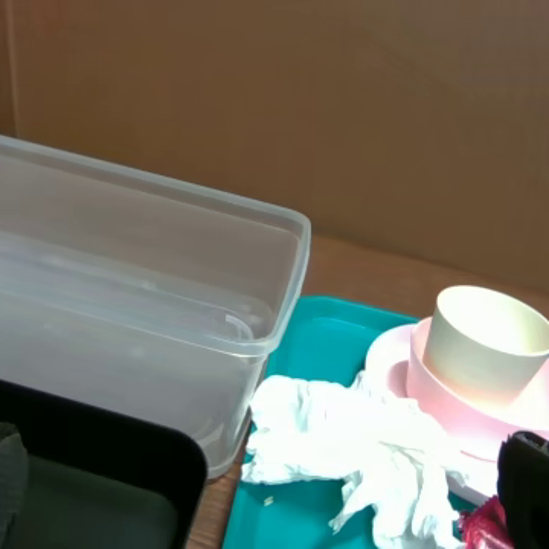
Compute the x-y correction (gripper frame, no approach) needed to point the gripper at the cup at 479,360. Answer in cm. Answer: 12.9 cm right and 10.4 cm down
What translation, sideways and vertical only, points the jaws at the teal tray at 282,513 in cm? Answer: 1.0 cm right and 16.5 cm down
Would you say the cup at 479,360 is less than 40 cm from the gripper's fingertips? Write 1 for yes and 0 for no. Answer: 1
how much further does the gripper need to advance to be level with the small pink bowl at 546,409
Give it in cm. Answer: 17.7 cm
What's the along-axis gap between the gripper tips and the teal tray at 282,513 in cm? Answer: 11.7 cm
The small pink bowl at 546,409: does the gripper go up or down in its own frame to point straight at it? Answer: down
